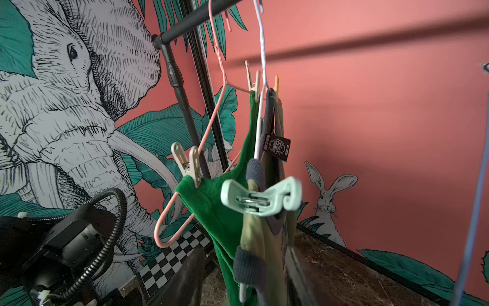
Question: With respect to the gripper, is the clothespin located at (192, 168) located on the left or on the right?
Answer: left

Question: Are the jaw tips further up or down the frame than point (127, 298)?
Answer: up

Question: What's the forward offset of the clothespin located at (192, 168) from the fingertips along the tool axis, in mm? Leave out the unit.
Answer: 99

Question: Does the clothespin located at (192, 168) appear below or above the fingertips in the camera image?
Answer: above

